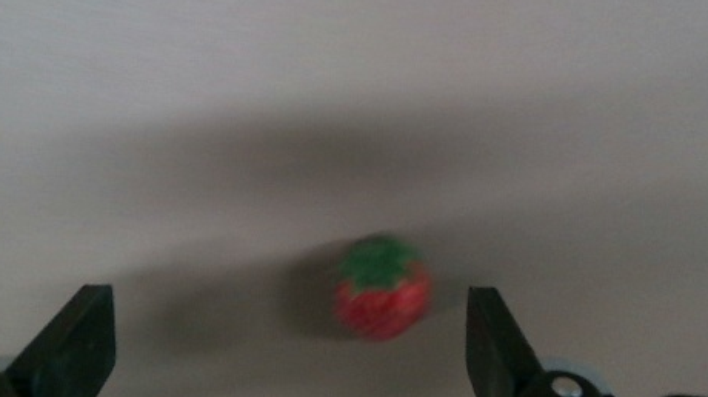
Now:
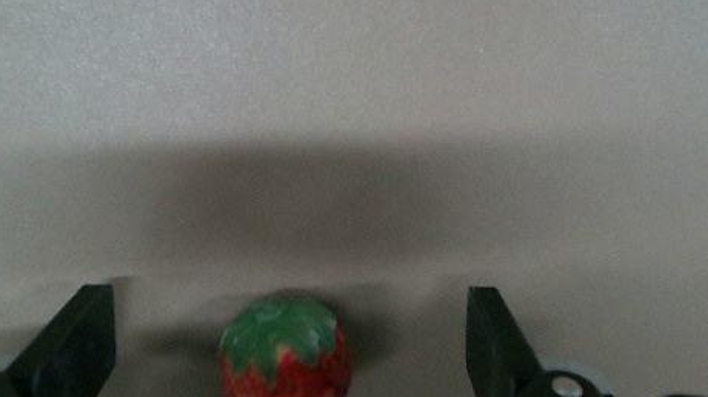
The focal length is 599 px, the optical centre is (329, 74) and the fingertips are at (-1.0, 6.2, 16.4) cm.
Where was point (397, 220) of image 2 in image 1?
[415, 182]
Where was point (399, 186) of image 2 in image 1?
[411, 149]
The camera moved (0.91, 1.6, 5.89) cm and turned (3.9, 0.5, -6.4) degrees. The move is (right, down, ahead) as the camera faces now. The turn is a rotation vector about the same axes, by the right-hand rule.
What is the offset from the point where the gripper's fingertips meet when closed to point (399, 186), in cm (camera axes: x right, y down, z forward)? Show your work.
Match in image 1: (411, 149)
Lens distortion: small
Corrected for the turn = (411, 149) rotated by (-3.9, -0.5, 6.4) degrees = (395, 199)
Parallax in y = 199 - 186 = 13 px
Pixels from centre = 199 - 74 = 125 px
Depth = (focal length * move down - pixels from centre * move ahead) / parallax = (599 * 1.6 - 125 * 5.89) / 13 = (958.4 - 736.25) / 13 = 222.15 / 13 = 17.1 cm
Right of the camera = (x - centre x) * depth / focal length = (399 - 329) * 17.1 / 599 = 2.0 cm
Down from the camera = (y - centre y) * depth / focal length = (186 - 74) * 17.1 / 599 = 3.2 cm
From the fingertips = (right, down, depth) - fingertips = (2.0, 3.2, 17.1) - (-1.0, 6.2, 16.4) = (3.0, -3.0, 0.7) cm
Between the fingers? no
